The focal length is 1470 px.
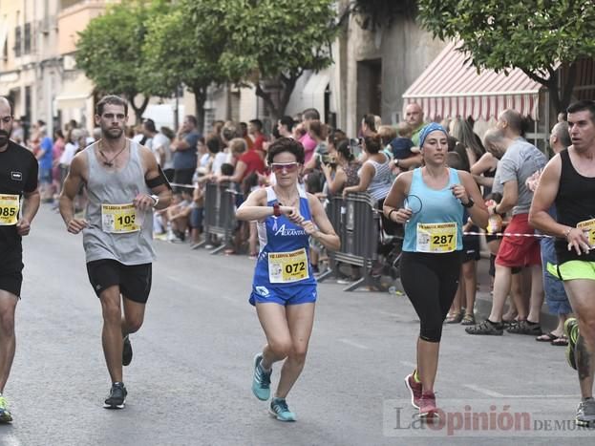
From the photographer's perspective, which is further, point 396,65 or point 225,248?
point 396,65

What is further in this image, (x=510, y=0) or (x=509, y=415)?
(x=510, y=0)

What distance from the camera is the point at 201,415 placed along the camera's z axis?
861 centimetres

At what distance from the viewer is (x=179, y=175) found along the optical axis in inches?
943

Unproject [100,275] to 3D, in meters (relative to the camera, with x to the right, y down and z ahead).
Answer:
(-1.19, 0.32, 8.86)

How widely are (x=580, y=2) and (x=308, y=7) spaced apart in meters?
11.5

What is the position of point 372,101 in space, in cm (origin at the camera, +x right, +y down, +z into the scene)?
(148, -238, 2881)

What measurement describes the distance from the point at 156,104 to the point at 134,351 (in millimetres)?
28262

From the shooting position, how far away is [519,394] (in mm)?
9588

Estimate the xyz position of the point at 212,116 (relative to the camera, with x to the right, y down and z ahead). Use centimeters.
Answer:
(-216, -269, 3730)

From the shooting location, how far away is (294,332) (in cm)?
840

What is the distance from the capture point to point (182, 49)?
2944 centimetres

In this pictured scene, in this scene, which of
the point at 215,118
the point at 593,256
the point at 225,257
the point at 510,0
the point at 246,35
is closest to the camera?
the point at 593,256

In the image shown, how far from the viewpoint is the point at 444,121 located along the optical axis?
17.5m

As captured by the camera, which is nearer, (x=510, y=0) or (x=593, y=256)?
(x=593, y=256)

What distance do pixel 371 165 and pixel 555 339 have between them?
13.7 feet

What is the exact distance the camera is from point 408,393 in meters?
9.51

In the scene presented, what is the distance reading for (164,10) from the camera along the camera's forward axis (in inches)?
1355

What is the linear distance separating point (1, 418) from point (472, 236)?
21.0 ft

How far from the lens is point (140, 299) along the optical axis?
903 centimetres

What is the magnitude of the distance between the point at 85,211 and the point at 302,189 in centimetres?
145

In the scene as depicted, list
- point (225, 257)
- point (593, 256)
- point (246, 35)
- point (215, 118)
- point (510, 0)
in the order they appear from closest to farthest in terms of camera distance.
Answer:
point (593, 256), point (510, 0), point (225, 257), point (246, 35), point (215, 118)

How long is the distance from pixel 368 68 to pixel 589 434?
2090 centimetres
